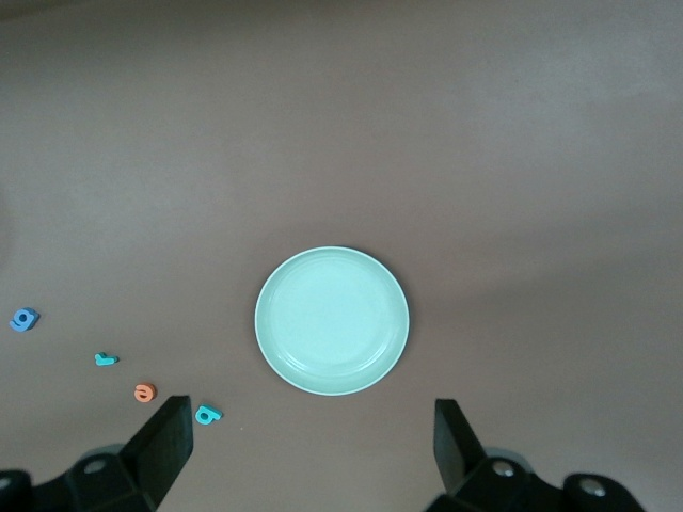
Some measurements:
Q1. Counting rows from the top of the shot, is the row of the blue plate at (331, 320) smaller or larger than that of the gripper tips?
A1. Smaller.

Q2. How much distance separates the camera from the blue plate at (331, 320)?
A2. 551 mm.

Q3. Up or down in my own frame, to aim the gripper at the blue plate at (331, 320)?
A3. Down.

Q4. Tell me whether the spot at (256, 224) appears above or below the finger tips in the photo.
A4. Above.

